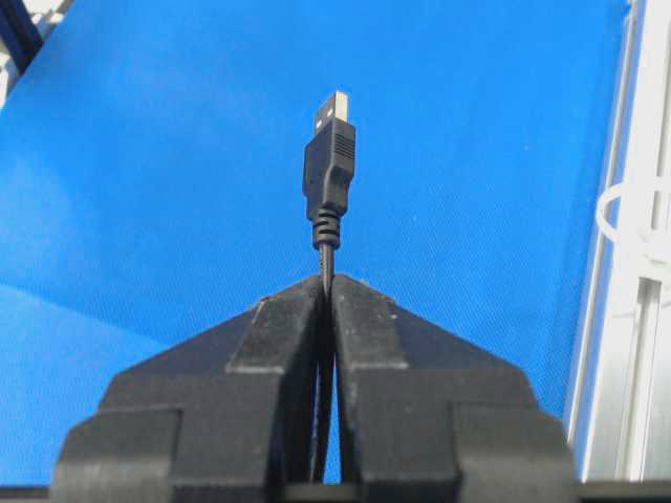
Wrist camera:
Camera-to-plug at 329,157 range?
Options: 29 centimetres | 15 centimetres
Answer:
15 centimetres
Check whether point 53,409 lies at a greater depth than point 170,114.
Options: No | Yes
Answer:
No
How far do you reckon the plug at 329,157 is from point 151,366?
Options: 7 centimetres | 2 centimetres | 4 centimetres | 1 centimetre
Answer:
7 centimetres
